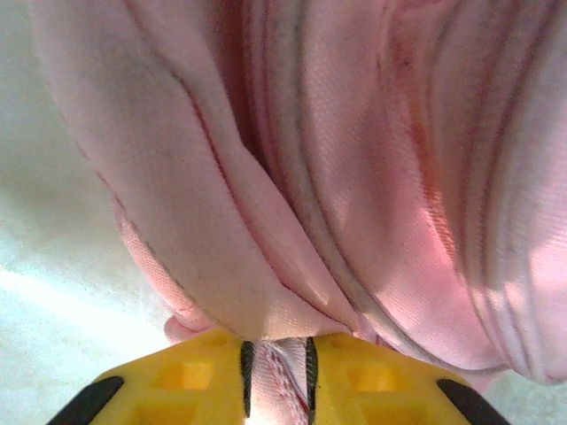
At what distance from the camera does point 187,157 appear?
About 0.07 m.

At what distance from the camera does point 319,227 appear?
About 0.09 m.

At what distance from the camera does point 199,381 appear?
About 0.07 m.

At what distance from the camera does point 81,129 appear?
About 0.07 m.

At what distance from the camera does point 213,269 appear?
About 0.07 m.

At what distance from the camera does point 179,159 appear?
About 0.07 m.

